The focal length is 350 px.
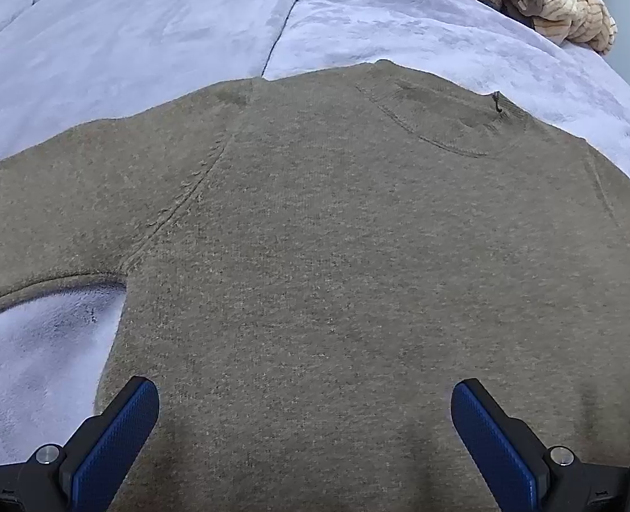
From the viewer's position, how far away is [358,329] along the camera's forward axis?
0.169 metres

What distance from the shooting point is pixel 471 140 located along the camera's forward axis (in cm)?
25.3

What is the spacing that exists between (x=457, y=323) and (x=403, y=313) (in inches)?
1.24

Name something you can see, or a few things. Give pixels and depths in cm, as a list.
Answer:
- lilac fleece blanket (185, 15): 32.9 cm
- brown knitted sweater (328, 243): 18.9 cm

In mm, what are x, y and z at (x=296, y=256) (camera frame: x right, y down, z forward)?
(-9, 0, 183)

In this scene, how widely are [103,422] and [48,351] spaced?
0.106m

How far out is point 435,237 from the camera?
0.201 m

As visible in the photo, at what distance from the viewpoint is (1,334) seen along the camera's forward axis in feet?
0.450

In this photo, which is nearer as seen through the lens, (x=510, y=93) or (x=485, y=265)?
(x=485, y=265)

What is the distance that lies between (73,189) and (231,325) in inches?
5.90

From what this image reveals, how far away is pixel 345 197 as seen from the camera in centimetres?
20.6

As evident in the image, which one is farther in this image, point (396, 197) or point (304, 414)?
point (396, 197)

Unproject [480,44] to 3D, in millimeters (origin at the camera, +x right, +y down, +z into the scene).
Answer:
(202, -259, 338)

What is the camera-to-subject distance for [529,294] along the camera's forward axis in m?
0.188

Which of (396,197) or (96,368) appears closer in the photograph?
(96,368)

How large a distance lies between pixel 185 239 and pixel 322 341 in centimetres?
8.9

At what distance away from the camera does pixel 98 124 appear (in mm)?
223

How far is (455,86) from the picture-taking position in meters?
0.280
